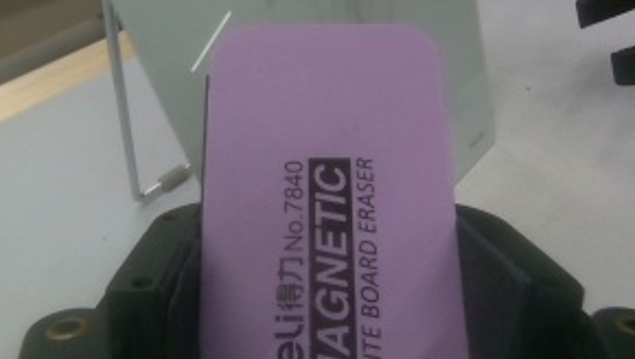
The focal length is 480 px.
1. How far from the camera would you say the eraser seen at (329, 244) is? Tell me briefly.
About 0.078m from the camera.
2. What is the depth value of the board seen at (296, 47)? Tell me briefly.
Depth: 0.086m.
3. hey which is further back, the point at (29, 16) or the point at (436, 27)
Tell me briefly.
The point at (29, 16), I'd say.
